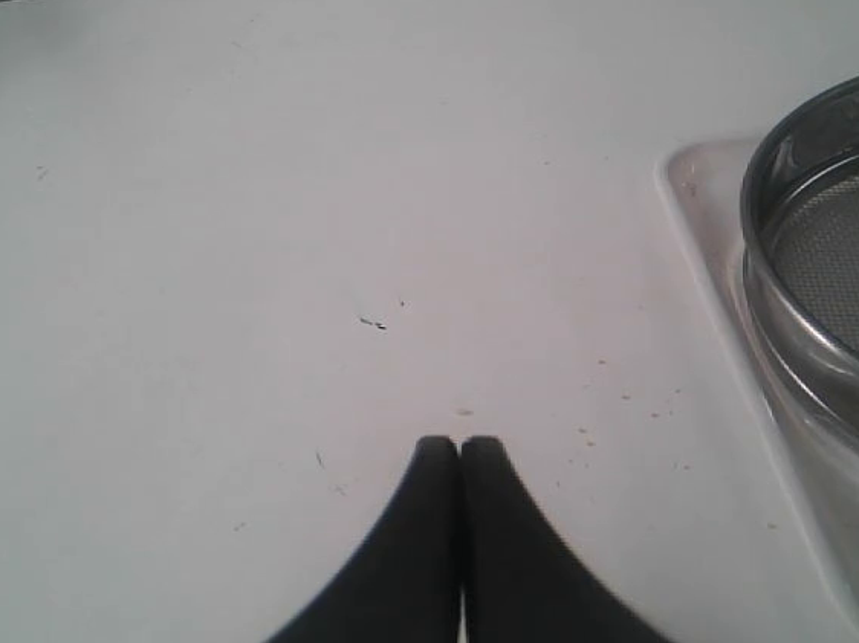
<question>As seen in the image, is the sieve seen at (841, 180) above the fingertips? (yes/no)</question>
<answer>Yes</answer>
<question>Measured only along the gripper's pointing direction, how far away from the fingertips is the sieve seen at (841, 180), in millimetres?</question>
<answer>230 millimetres</answer>
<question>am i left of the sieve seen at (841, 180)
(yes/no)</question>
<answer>Yes</answer>
